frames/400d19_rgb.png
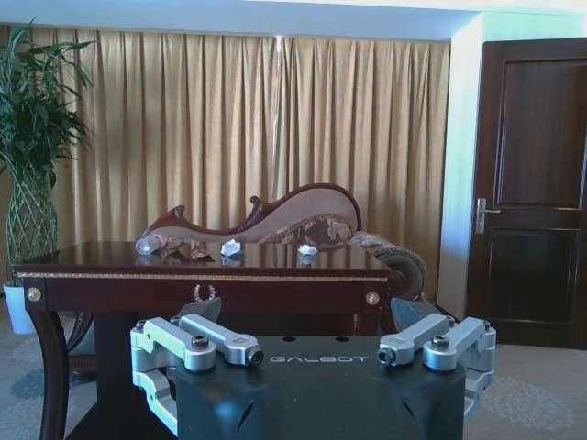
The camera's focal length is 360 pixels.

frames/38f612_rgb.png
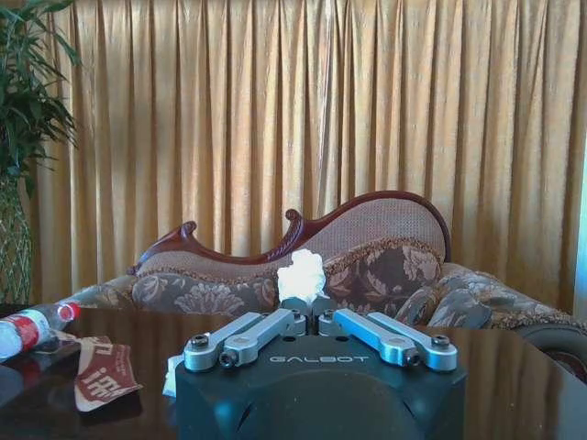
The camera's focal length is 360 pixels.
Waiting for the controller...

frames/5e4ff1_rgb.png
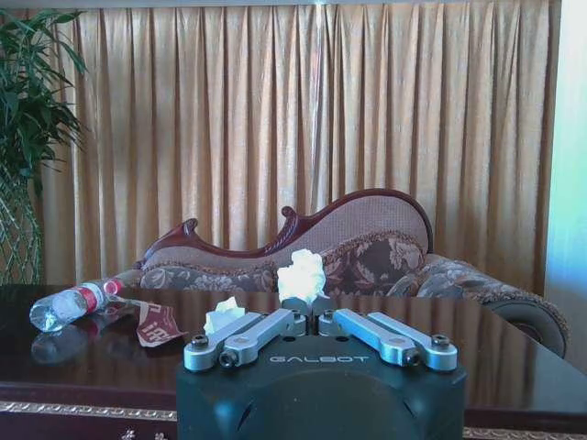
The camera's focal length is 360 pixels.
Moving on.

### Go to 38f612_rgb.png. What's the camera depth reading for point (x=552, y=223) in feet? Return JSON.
{"value_ft": 7.6}

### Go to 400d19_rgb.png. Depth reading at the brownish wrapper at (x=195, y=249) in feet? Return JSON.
{"value_ft": 4.2}

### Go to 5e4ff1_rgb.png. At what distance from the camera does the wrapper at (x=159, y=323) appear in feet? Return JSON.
{"value_ft": 2.1}

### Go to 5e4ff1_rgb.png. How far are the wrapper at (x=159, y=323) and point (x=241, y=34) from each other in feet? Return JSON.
{"value_ft": 7.9}

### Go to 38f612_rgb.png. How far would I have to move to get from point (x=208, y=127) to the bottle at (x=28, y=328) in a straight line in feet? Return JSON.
{"value_ft": 6.8}

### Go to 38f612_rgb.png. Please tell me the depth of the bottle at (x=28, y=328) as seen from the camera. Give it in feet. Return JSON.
{"value_ft": 1.8}

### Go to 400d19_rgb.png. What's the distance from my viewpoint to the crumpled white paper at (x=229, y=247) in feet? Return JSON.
{"value_ft": 4.3}

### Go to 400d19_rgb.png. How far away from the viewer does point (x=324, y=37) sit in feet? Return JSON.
{"value_ft": 10.5}

